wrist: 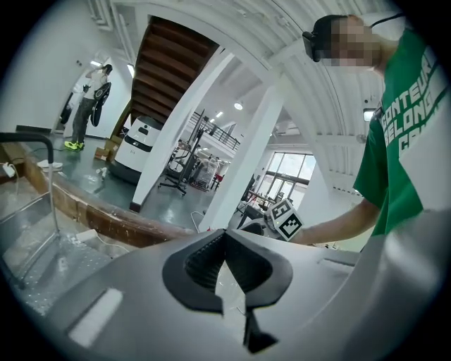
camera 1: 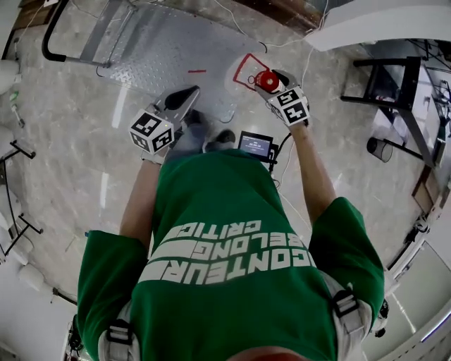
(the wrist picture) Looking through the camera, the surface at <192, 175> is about 3.87 metres away.
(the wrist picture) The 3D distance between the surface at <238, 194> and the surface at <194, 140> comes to 1.46 metres.
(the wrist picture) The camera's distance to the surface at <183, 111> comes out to 0.96 metres.
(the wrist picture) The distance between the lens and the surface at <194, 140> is 1.99 metres.
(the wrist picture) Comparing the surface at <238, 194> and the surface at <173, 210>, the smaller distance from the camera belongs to the surface at <238, 194>.
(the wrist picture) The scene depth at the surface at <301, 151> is 5.66 metres.
